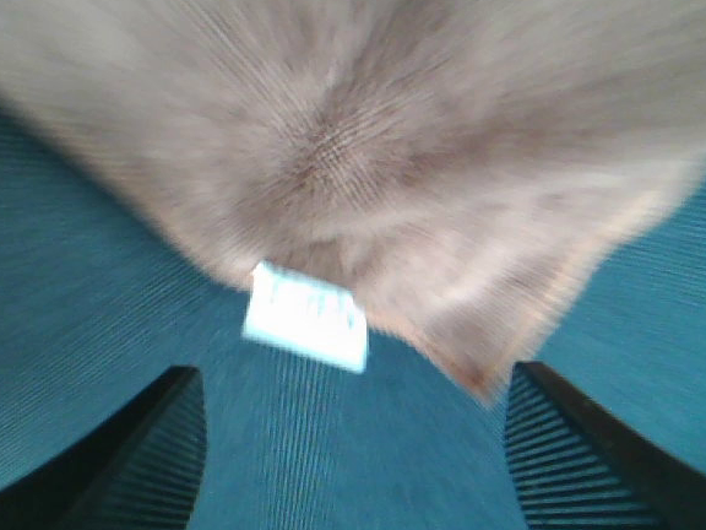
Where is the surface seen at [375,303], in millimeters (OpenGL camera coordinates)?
(7, -11, -176)

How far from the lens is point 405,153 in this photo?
14.8 centimetres

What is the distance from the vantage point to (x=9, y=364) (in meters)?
0.182

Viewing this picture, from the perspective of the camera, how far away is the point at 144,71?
13.2cm

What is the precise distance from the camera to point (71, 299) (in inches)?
6.68

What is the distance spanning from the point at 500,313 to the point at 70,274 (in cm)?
12.2

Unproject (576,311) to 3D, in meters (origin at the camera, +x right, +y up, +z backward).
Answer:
(0.068, -0.014, -0.185)

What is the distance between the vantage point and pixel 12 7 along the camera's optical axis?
122mm

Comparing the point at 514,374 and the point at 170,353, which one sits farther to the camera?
the point at 170,353

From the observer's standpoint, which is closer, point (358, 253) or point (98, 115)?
point (98, 115)

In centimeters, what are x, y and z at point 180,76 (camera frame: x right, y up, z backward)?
(-3.8, 4.1, -13.3)

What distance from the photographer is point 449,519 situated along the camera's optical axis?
0.243m

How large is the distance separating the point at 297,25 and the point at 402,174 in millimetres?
44

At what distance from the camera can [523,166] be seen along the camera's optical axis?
0.501 ft

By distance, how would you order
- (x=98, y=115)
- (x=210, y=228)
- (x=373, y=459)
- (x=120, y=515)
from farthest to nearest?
1. (x=373, y=459)
2. (x=210, y=228)
3. (x=98, y=115)
4. (x=120, y=515)

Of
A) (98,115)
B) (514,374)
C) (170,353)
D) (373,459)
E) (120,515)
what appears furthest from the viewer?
(373,459)

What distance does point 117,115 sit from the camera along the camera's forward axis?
0.452ft

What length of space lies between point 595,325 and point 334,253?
87 mm

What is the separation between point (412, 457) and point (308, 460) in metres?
0.037

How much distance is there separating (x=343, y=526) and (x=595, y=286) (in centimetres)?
13.7

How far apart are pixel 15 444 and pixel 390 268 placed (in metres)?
0.138

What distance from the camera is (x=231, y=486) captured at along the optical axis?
22.1 cm
